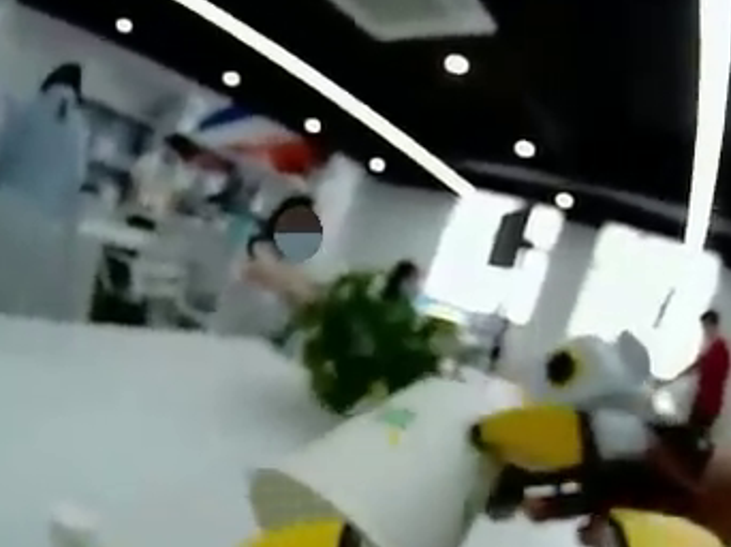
pixel (172,340) distance from pixel (496,43) (feet):
9.9
pixel (95,191)-pixel (708,35) closer to camera:
pixel (708,35)
camera range to pixel (165,131) (feet):
15.0
distance camera to pixel (229,71) (feet):
16.0
pixel (496,43) range from camera (feet):
9.8
lens-to-pixel (172,340) distance (feet):
3.6
